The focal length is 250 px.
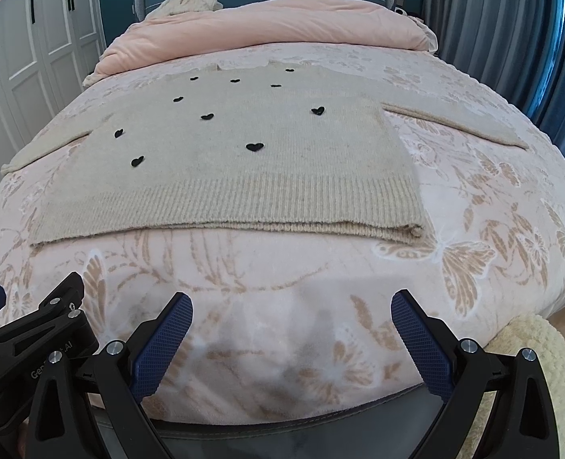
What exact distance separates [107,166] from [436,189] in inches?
15.56

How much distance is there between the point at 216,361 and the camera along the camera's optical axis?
0.137 metres

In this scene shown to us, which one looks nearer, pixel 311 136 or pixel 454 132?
pixel 311 136

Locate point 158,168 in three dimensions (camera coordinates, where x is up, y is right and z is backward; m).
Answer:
(0.065, -0.136, -0.241)

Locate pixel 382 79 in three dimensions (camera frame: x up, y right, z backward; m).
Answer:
(0.373, 0.246, -0.498)

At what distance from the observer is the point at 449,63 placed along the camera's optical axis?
4.100ft

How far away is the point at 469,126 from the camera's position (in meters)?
0.337

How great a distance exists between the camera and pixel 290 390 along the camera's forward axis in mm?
130

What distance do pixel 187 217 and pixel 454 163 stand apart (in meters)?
0.327

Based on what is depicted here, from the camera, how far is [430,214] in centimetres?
20.7

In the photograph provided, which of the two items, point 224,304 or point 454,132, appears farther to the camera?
point 454,132

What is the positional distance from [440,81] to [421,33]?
31.28 inches

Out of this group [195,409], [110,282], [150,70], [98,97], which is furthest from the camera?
[150,70]

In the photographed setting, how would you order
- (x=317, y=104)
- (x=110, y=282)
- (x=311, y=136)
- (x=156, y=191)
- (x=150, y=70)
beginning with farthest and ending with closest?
(x=150, y=70) > (x=317, y=104) > (x=311, y=136) > (x=156, y=191) > (x=110, y=282)

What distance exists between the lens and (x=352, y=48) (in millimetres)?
786

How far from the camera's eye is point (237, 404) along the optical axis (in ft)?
0.411

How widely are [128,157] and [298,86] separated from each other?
305 millimetres

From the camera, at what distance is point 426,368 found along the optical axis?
0.070m

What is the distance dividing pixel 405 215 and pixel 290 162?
0.120 m

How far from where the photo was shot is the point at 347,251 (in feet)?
0.600

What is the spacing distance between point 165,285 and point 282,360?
98 mm

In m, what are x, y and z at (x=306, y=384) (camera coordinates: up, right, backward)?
(-0.096, 0.014, -0.132)

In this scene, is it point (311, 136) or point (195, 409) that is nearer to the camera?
point (195, 409)
